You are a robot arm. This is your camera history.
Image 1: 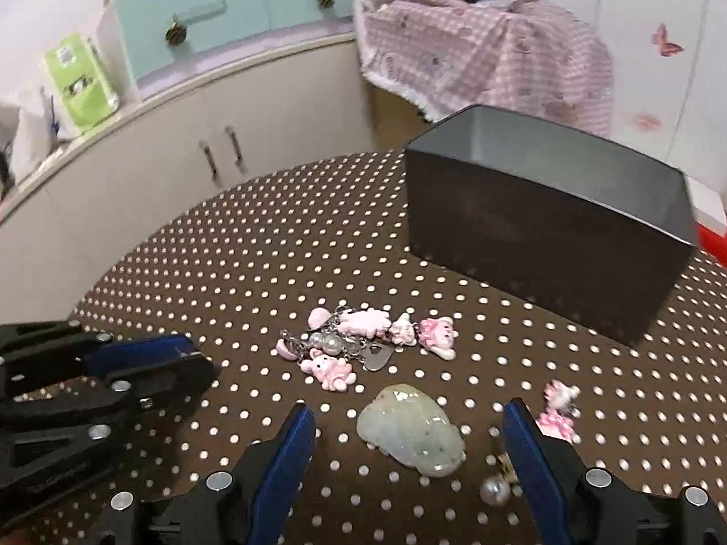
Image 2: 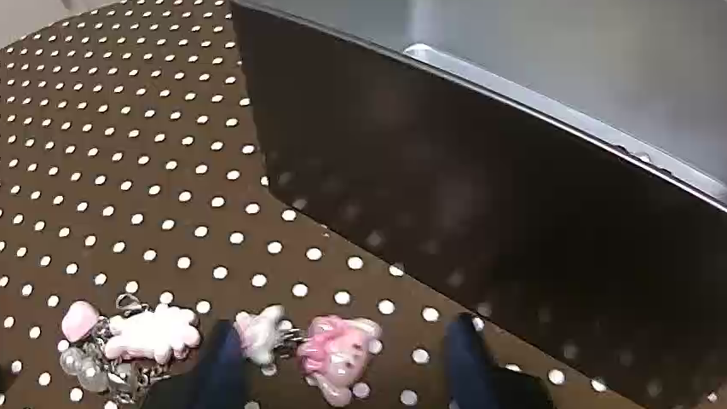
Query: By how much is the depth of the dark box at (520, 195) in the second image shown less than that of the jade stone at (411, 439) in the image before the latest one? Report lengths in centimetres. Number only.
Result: 3.3
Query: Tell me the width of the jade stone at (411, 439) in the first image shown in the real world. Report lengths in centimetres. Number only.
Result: 2.7
